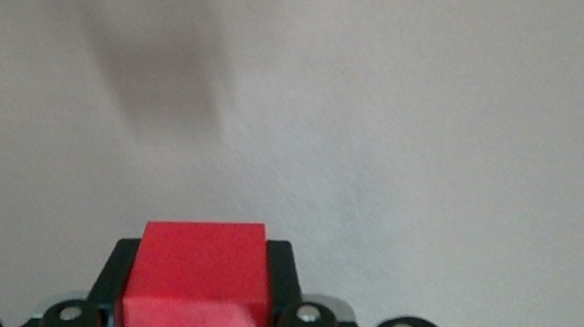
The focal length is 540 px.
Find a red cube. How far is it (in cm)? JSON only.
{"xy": [195, 306], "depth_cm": 12.2}
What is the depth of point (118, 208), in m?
0.222
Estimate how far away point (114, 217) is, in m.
0.223
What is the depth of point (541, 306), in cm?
23.6
